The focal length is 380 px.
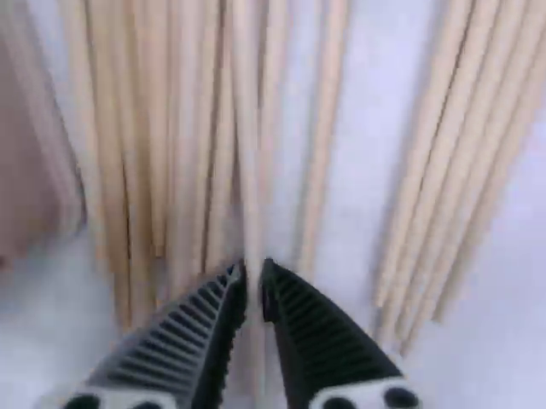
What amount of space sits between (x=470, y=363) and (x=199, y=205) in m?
0.115

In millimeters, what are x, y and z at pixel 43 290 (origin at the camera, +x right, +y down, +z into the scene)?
(-82, 30, 138)

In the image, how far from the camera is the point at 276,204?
124 mm

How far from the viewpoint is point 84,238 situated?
12.9cm

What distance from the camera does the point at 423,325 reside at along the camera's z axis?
0.448 ft

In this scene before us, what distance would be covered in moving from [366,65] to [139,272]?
0.321 ft

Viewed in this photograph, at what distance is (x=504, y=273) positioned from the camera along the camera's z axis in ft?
0.420

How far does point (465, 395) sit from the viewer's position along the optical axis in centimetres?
14.9

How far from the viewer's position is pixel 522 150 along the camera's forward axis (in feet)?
0.366

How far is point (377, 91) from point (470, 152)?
32 millimetres

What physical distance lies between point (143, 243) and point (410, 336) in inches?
3.90

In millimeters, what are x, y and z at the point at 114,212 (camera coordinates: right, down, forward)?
(-51, 2, 125)

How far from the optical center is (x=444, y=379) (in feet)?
0.482

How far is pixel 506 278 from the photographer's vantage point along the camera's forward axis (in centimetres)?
12.9

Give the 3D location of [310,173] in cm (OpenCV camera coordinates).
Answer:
(1.1, -1.0, 11.6)

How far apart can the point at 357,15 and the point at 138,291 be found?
0.366ft

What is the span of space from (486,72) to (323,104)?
0.141 ft

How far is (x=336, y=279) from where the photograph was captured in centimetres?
13.3
